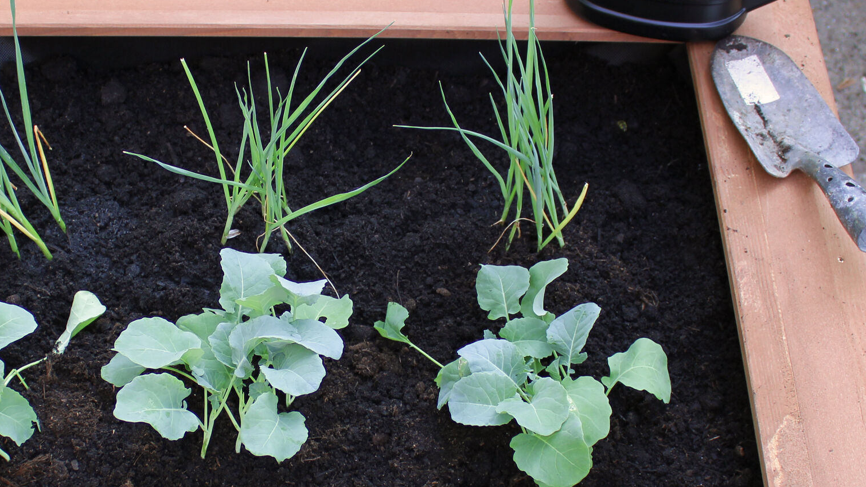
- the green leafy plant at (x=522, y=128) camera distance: 102 cm.
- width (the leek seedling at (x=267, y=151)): 21 cm.
